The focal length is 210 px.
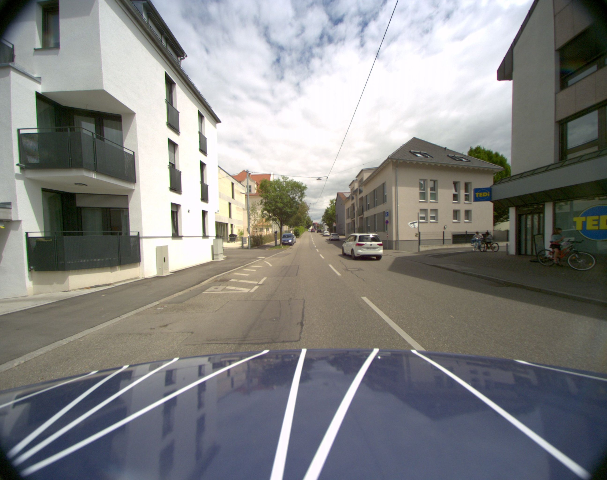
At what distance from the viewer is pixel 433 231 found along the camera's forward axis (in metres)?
21.0

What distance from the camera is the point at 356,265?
11299 mm

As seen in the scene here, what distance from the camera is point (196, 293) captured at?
270 inches

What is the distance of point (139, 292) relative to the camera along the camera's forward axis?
21.9ft

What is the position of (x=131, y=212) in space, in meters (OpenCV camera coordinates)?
(-6.45, -1.13, 7.95)

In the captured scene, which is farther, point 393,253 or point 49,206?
point 393,253

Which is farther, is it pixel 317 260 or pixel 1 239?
pixel 317 260

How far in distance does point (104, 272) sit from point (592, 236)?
1736 cm

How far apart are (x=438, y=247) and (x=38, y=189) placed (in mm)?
21839

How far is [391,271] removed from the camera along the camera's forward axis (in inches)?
383

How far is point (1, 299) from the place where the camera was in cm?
619

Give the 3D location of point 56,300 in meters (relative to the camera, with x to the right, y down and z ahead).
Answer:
(-6.89, 1.62, 5.91)

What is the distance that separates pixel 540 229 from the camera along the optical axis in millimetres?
9805

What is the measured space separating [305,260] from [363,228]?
60.3 ft

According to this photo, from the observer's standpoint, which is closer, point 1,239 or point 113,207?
point 1,239

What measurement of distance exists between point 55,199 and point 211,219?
7.02 m

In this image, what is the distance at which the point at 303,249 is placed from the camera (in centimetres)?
2322

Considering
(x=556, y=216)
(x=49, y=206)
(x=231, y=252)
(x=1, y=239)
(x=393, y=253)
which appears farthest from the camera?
(x=231, y=252)

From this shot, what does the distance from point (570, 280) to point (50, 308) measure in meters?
14.5

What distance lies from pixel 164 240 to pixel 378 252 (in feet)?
34.6

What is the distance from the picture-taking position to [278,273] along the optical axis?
10005 millimetres

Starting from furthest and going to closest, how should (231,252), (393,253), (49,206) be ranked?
(231,252) → (393,253) → (49,206)

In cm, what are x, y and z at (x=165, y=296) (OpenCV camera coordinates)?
(-412, 160, 633)
